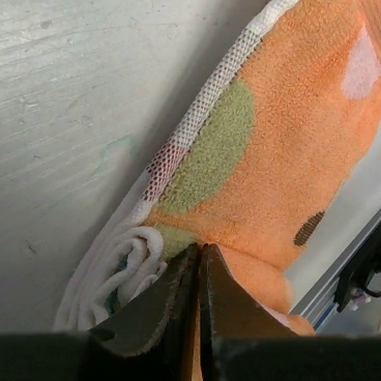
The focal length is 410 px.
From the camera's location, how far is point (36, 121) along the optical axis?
96 millimetres

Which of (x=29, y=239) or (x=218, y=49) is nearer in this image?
(x=29, y=239)

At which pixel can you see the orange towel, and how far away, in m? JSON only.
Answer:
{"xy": [299, 137], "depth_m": 0.153}

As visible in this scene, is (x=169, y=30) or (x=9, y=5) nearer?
(x=9, y=5)

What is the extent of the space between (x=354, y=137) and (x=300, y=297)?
7.61 inches

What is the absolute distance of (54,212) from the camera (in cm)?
11.1

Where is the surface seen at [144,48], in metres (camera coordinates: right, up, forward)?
(-0.012, 0.038, 0.108)

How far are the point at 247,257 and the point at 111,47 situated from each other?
0.102 metres

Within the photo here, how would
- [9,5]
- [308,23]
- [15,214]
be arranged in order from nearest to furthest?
[9,5]
[15,214]
[308,23]

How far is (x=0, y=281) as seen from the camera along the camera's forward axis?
0.108 metres

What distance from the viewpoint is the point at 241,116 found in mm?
127

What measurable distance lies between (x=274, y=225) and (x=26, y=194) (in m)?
0.107

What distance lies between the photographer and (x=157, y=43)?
0.363 feet

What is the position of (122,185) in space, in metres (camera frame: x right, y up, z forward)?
(-0.020, 0.001, 0.125)

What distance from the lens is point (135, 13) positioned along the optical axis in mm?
101

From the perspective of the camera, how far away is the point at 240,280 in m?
0.158

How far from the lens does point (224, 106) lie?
12.1cm

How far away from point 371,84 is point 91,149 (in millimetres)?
127
